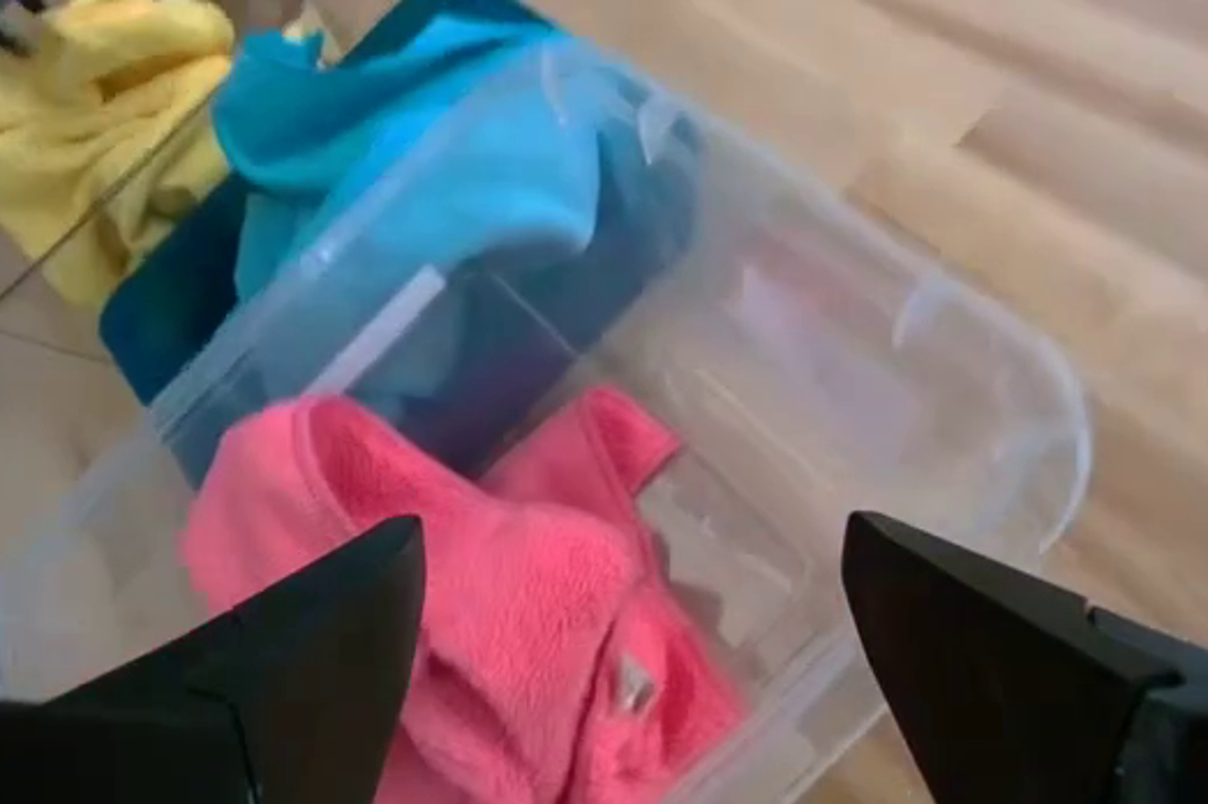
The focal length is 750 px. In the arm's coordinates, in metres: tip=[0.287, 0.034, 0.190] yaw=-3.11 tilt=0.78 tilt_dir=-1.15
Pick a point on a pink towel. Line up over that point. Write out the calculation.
Pink towel: at (444, 532)
Going straight down, the gripper lands at: (785, 635)
Gap right in the image ≈ -0.089 m
Gap up in the image ≈ 0.026 m
Image right, in the arm's axes = (cos(yaw), sin(yaw)) = (cos(-3.11), sin(-3.11)) = (-1.000, -0.032)
Image up, in the arm's axes = (-sin(yaw), cos(yaw)) = (0.032, -1.000)
Move = gap right × image right + gap up × image up = -0.089 × (-1.000, -0.032) + 0.026 × (0.032, -1.000) = (0.090, -0.023) m
Target = tip + move = (0.287, 0.034) + (0.090, -0.023) = (0.377, 0.011) m
Distance to move = √(0.090² + (-0.023)²) = 0.093 m
Lined up already (within 0.02 m)? 0.093 ≥ 0.02, so no
